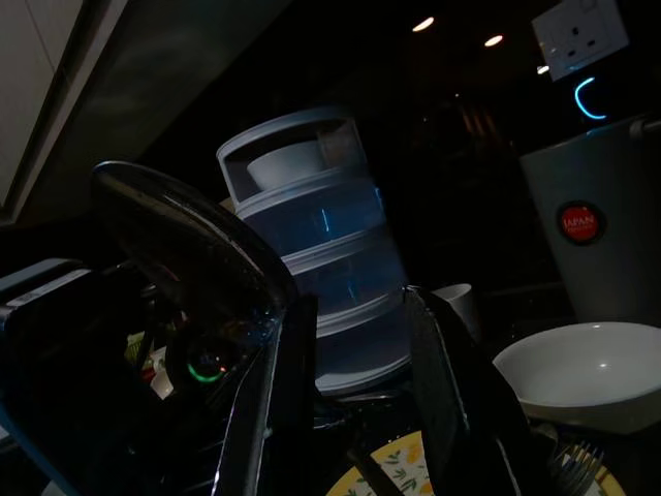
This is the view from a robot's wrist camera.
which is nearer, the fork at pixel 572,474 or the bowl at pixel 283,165 fork
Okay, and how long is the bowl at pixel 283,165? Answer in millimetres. 102
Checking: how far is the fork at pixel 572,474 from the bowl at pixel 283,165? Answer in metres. 0.461
